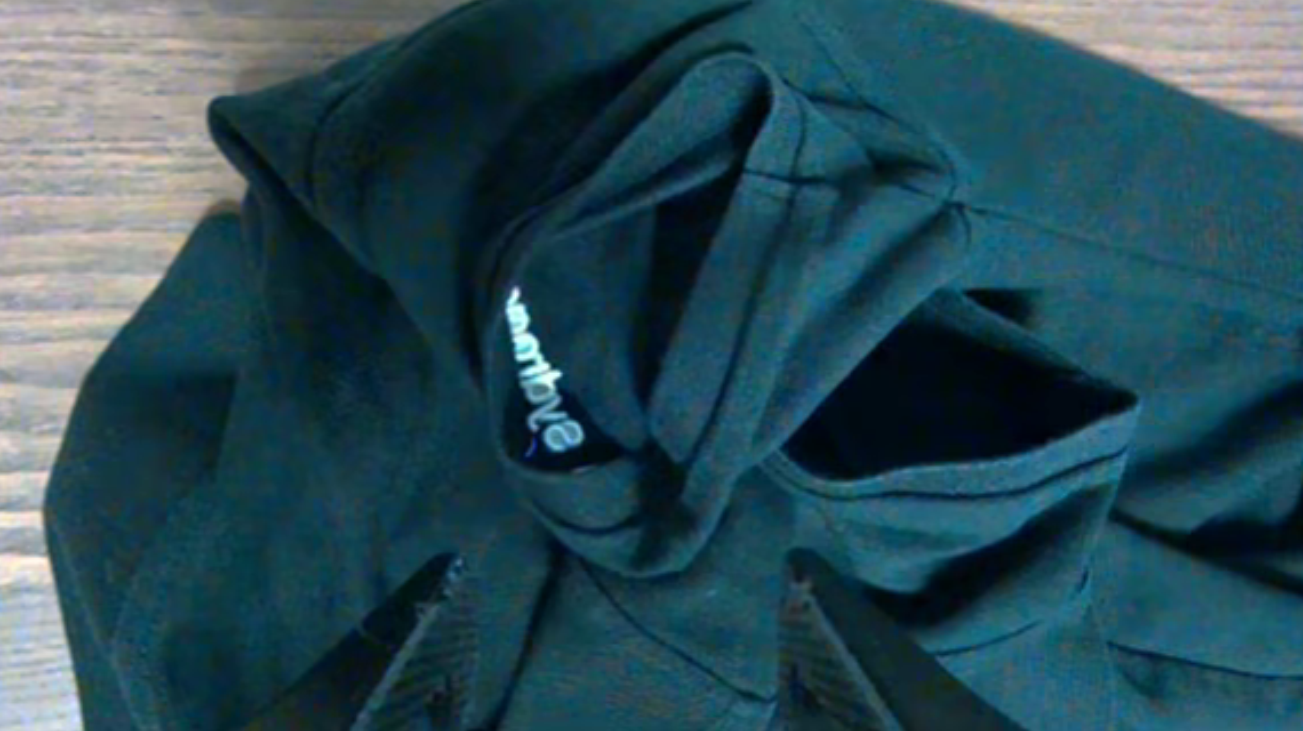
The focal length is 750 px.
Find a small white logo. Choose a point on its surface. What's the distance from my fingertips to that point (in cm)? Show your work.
Where the fingertips would meet: pixel (603, 588), depth ~ 9.5 cm
Small white logo: pixel (552, 419), depth ~ 16.4 cm
Ahead = object depth - fingertip depth = 16.4 - 9.5 = 6.9 cm
Right of the fingertips ~ -1.2 cm
Down from the fingertips ~ -1.3 cm
Total distance = sqrt(ahead**2 + right**2 + down**2) = sqrt(6.9**2 + (-1.2)**2 + (-1.3)**2) = 7.1 cm
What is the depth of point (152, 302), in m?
0.186
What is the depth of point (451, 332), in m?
0.164
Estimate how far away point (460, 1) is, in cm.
19.9
